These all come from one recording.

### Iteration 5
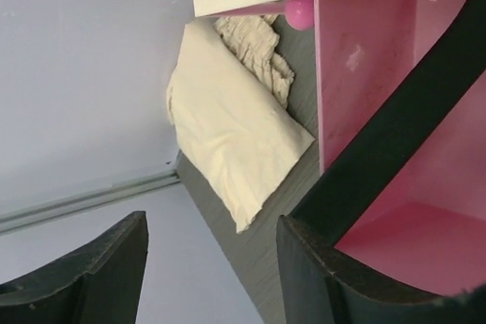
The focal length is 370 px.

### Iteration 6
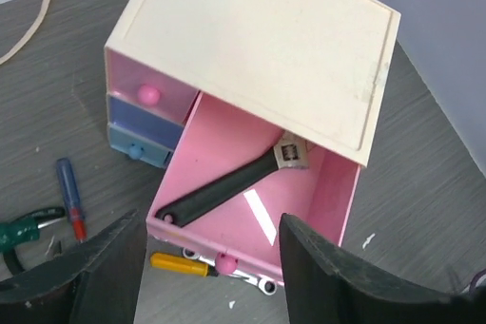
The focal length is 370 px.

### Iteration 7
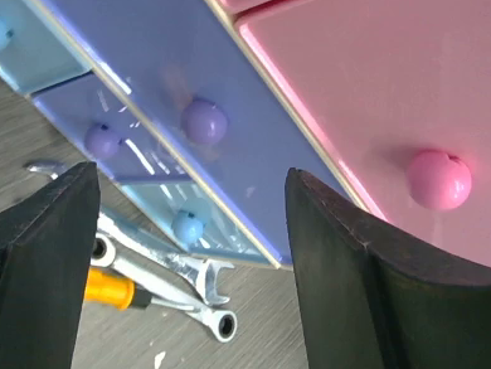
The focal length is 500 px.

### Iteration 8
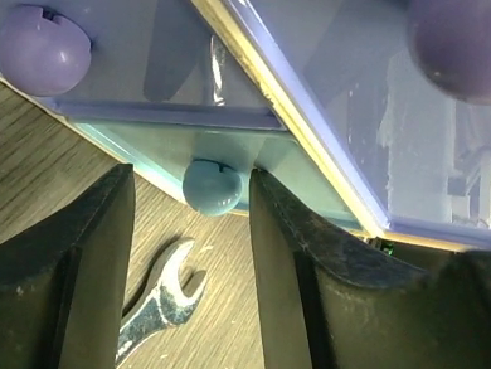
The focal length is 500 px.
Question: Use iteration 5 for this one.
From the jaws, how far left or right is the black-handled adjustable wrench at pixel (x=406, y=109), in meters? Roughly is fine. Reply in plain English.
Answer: 0.08 m to the right, approximately.

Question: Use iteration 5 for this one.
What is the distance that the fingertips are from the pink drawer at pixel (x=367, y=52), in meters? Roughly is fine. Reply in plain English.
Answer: 0.10 m from the fingertips.

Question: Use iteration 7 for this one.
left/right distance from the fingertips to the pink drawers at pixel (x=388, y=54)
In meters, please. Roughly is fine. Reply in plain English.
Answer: Close to 0.05 m to the right.

